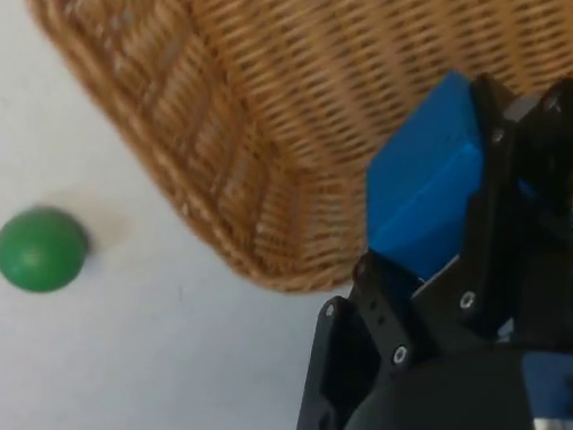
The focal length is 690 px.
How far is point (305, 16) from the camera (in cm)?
29.3
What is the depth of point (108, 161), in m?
0.36
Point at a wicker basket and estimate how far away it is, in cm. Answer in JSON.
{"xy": [254, 85], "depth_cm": 31.4}
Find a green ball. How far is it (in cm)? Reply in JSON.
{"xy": [41, 247], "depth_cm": 35.7}
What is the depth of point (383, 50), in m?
0.30
